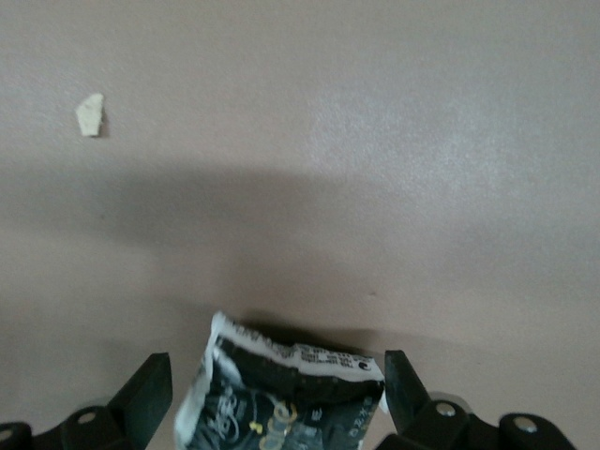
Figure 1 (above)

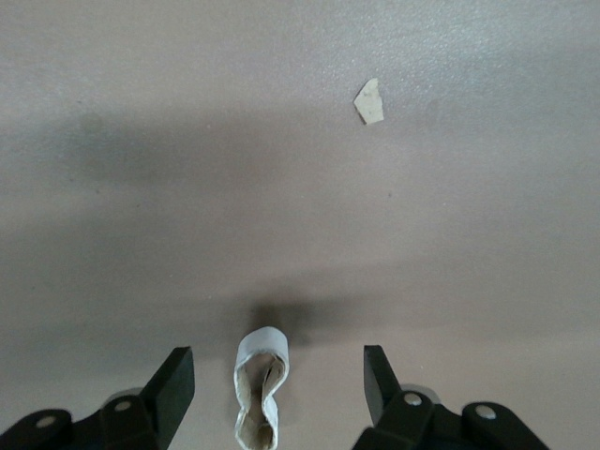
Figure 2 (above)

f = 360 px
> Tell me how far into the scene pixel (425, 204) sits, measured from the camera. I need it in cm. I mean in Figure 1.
15.5 centimeters.
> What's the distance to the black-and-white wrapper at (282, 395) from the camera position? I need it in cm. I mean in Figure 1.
13.2 centimeters.
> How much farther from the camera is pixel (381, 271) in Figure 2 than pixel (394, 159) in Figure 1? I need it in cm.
3.2 centimeters.
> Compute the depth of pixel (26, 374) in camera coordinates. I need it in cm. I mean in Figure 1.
17.1 centimeters.
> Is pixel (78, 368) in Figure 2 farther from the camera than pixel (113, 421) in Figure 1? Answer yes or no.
Yes.
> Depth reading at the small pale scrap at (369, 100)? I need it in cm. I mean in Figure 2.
15.6 centimeters.
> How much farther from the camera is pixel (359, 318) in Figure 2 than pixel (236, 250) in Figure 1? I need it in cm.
3.3 centimeters.
